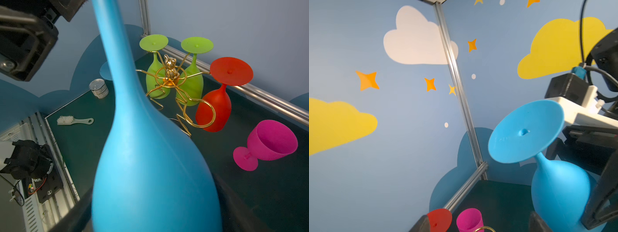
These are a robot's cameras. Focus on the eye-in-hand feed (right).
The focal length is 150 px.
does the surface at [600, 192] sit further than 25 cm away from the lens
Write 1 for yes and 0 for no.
0
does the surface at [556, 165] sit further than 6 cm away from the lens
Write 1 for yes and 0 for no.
1
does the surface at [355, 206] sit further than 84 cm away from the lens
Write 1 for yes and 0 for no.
0
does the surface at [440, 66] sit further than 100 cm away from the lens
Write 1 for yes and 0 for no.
0
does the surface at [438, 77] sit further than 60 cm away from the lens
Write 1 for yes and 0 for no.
1
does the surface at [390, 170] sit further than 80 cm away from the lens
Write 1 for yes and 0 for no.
0
